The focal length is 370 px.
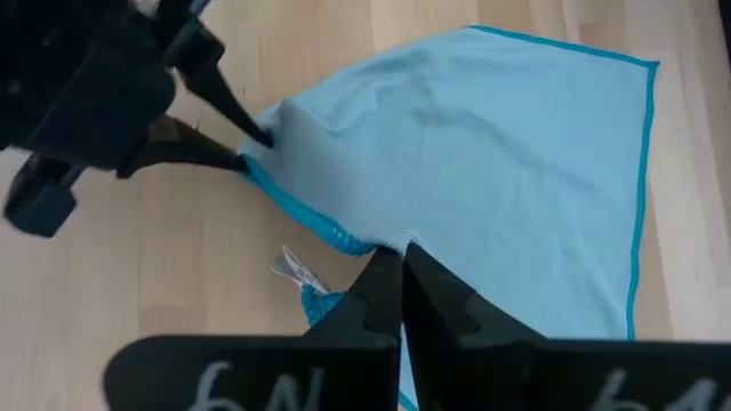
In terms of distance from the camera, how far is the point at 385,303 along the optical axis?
69mm

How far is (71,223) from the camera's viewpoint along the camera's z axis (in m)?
0.263

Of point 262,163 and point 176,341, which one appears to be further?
point 262,163

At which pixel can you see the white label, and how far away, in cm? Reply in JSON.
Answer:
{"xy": [295, 271], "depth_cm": 27.7}

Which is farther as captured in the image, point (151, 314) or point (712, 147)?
point (712, 147)

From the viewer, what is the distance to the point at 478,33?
318mm

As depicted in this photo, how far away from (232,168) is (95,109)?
0.103 metres

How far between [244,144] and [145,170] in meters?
0.076

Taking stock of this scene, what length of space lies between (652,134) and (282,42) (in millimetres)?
332

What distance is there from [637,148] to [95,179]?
44.3cm

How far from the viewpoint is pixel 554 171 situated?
31.2 centimetres

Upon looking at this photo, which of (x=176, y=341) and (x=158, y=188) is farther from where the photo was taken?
(x=158, y=188)

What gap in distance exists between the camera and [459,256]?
0.965 ft

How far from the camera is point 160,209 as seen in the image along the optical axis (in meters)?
0.271

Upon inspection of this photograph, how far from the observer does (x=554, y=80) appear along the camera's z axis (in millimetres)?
321

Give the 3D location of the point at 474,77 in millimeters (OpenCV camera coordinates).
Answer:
(92, -111, 313)

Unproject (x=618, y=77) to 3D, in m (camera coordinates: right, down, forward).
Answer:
(0.227, -0.117, 0.329)

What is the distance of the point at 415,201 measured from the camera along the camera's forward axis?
0.295 metres
